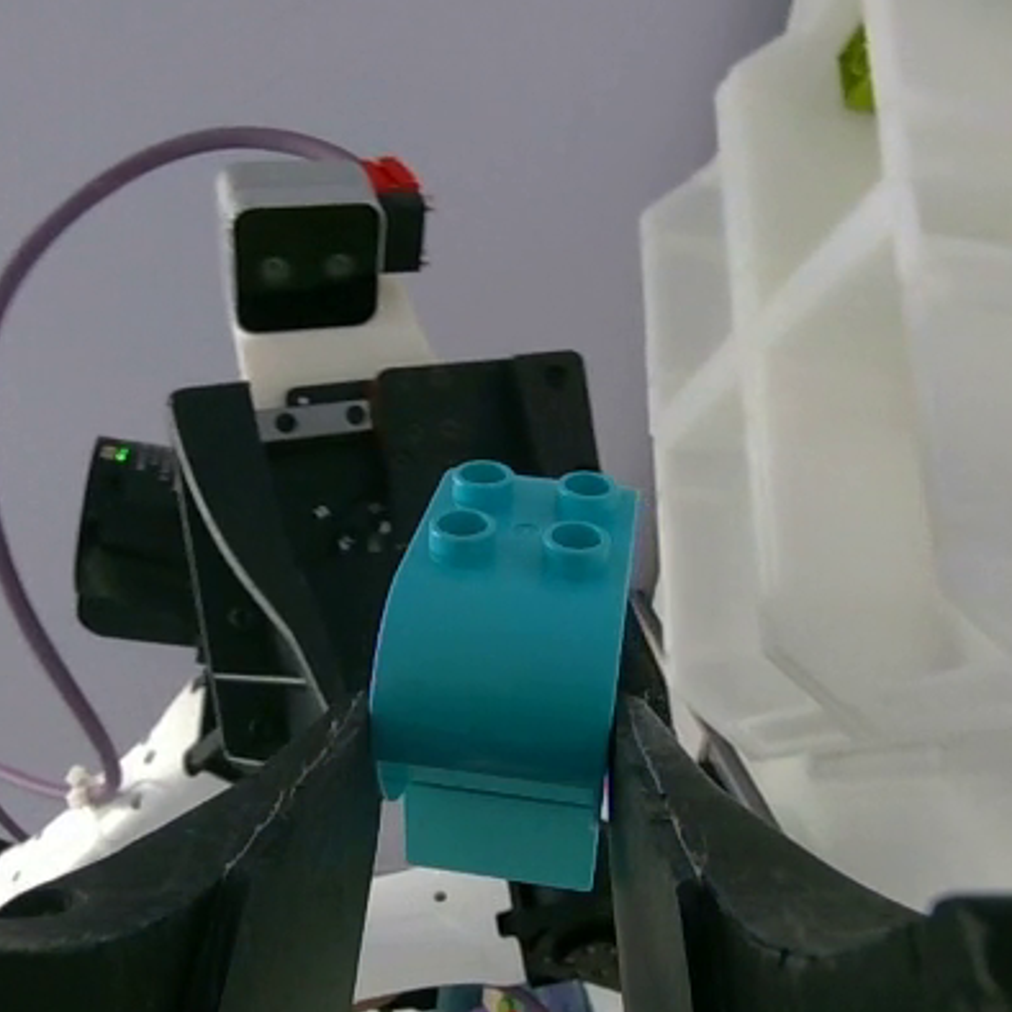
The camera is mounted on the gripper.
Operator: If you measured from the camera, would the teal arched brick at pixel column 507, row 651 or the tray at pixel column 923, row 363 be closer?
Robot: The nearer one is the teal arched brick.
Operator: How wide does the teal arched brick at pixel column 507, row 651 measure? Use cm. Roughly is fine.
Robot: I'd put it at 3 cm.
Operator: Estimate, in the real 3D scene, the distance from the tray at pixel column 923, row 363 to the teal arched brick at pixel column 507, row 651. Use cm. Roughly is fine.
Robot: It comes to 25 cm.
